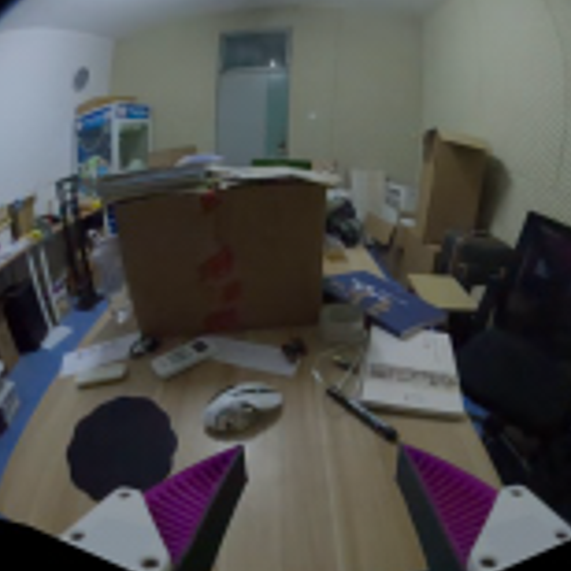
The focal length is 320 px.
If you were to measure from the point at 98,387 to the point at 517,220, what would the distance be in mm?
2214

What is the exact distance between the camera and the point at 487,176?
1.97 metres

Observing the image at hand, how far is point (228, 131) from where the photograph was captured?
11.772 feet

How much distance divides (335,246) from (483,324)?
738 millimetres

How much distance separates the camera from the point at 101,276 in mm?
710

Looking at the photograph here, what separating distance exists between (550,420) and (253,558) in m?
0.99

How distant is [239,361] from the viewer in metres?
0.60

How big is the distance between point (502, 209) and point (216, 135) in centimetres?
319.8

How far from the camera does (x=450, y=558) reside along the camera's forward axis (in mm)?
56

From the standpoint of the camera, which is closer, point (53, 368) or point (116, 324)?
point (116, 324)

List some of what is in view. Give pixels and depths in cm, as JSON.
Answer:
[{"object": "black office chair", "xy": [543, 313], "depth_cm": 100.3}, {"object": "wooden table", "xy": [302, 506], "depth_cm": 32.9}, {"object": "notebook", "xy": [409, 372], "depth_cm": 53.0}, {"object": "large cardboard box", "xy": [224, 253], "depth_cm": 62.4}, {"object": "pen", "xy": [354, 413], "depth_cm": 46.8}, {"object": "grey-white mouse", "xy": [242, 406], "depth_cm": 45.5}]

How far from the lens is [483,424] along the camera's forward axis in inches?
39.40

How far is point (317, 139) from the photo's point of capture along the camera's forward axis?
140.58 inches

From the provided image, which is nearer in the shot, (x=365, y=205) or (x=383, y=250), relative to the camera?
(x=383, y=250)

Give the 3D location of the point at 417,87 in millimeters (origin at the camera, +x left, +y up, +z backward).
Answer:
(-1506, 2498, -3169)

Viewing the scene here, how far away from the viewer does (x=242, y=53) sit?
10.401 feet

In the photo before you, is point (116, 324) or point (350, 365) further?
point (116, 324)

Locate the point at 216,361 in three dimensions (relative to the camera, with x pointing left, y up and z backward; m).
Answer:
(0.135, -0.143, -0.607)
